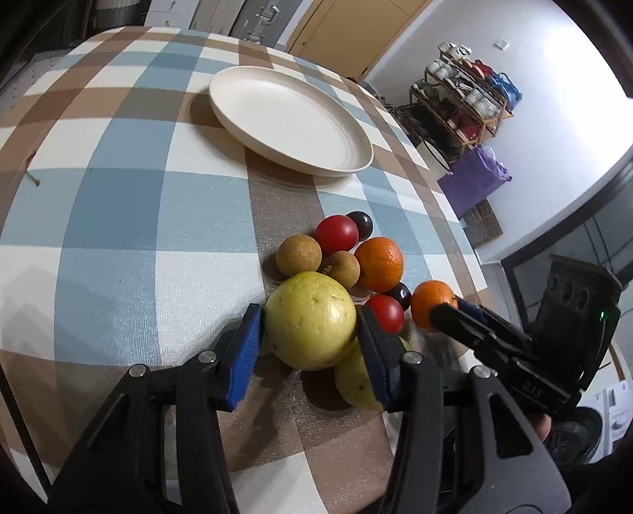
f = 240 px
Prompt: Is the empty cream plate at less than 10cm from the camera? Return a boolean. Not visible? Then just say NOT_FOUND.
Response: False.

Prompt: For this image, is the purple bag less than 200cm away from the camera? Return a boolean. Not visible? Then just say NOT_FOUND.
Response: True.

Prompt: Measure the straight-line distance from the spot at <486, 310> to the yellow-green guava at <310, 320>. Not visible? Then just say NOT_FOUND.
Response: The 3D distance between the spot at <486, 310> and the yellow-green guava at <310, 320> comes to 19.5cm.

